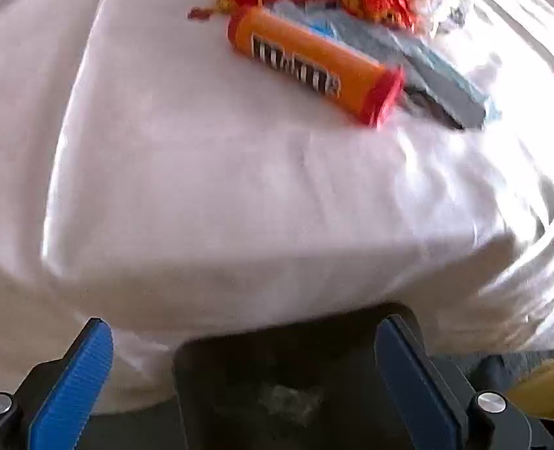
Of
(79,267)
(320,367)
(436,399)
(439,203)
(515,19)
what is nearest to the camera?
(436,399)

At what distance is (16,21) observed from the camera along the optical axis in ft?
0.691

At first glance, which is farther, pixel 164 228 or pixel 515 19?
pixel 515 19

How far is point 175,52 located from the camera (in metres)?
0.205

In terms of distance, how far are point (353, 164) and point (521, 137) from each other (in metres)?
0.124

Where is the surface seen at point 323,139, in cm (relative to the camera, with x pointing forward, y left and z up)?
(18.4, -2.2, 4.0)

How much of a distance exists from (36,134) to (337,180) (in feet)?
0.465

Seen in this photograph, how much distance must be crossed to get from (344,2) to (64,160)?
178mm

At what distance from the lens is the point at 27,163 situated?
0.503 feet

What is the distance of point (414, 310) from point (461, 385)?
236 millimetres

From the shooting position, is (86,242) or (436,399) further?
(86,242)

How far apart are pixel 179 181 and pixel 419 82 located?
5.63 inches

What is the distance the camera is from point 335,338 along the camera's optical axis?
286mm

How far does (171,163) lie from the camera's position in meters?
0.164

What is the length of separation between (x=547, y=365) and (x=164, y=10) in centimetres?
48.6

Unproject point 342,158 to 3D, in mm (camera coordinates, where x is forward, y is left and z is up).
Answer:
(180, -30, 30)

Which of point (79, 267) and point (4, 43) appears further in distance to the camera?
point (4, 43)

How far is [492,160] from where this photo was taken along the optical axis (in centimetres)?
19.5

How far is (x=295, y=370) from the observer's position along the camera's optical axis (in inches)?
10.73

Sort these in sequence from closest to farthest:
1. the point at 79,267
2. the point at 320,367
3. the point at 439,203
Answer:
the point at 79,267 → the point at 439,203 → the point at 320,367

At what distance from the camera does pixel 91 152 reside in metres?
0.160

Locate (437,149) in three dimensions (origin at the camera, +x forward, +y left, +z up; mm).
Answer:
(193, -83, 38)

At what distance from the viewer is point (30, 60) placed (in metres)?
0.189
